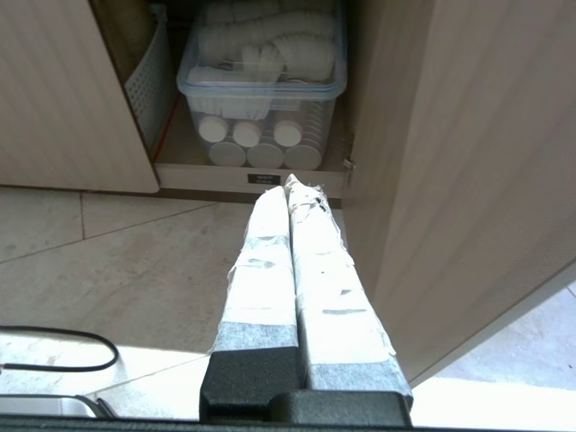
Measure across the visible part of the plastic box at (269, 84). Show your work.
True size ≈ 30.0 cm
Opposite edges: (177, 84), (345, 84)
Size in the image = 345 − 177 = 168 px
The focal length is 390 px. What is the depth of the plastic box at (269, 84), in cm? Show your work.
Depth = focal length × true size ÷ size in the image = 390 × 30.0 ÷ 168 = 69.6 cm
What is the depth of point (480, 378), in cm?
68.0
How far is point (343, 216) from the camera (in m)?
0.83
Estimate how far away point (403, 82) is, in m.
0.45
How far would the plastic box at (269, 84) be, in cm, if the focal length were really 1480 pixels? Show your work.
Depth = focal length × true size ÷ size in the image = 1480 × 30.0 ÷ 168 = 264.3 cm
